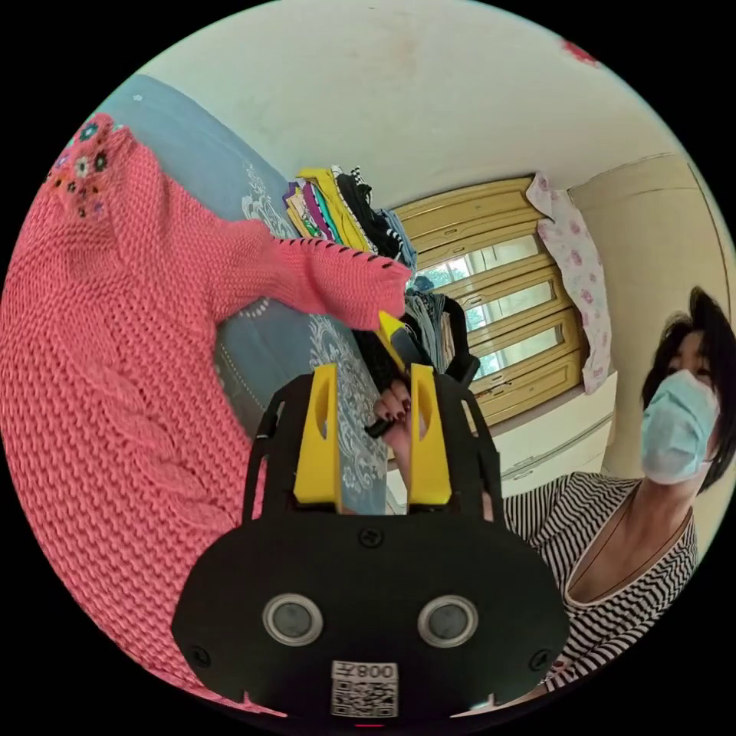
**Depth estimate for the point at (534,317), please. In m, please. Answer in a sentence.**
It's 1.44 m away.

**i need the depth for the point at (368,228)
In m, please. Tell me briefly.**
0.53 m or so.

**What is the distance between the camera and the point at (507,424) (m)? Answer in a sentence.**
It's about 1.77 m away.

